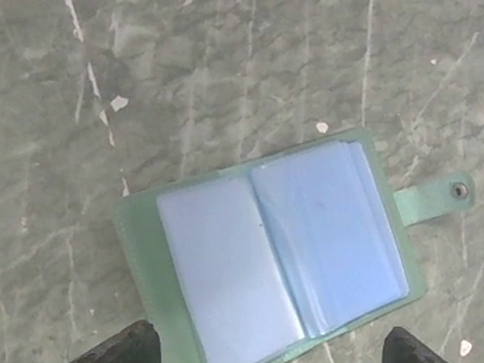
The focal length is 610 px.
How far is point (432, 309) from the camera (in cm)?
36.6
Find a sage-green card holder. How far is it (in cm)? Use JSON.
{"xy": [268, 245], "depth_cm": 29.8}
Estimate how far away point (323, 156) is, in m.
0.33
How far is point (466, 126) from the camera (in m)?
0.39
